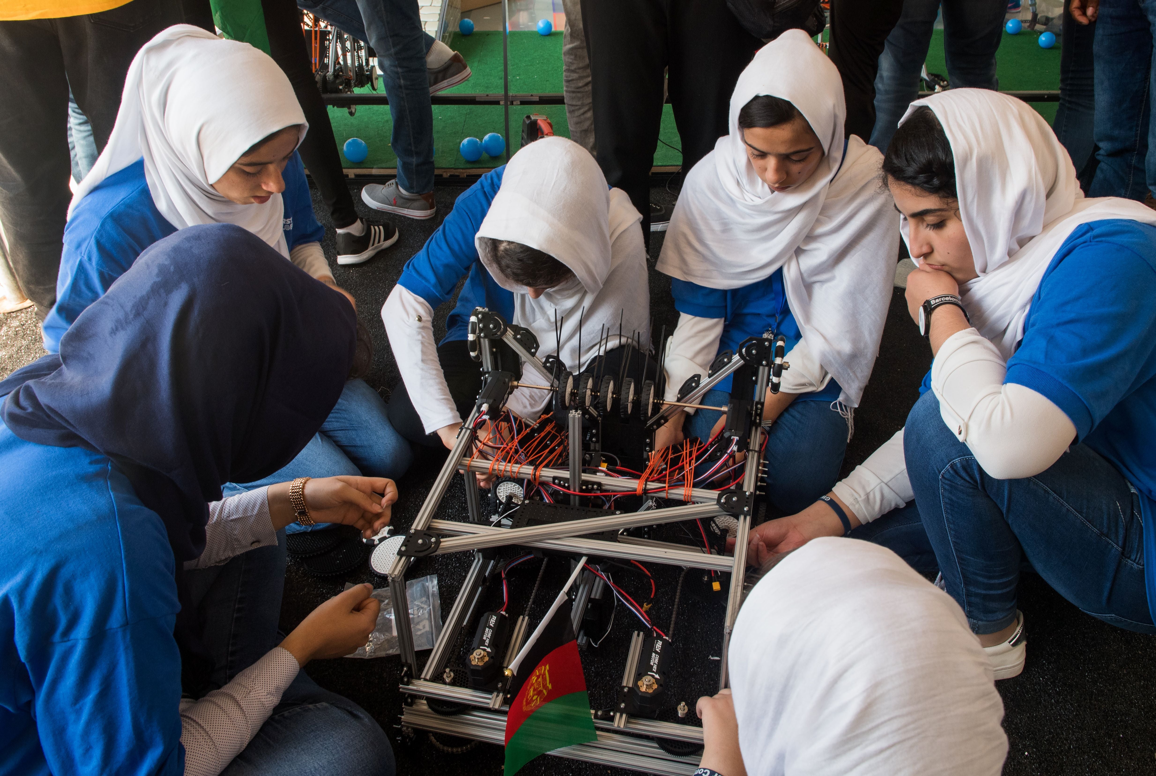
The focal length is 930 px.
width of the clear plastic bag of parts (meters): 0.17
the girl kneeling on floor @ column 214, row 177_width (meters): 0.50
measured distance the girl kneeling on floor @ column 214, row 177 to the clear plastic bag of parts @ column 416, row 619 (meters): 0.80
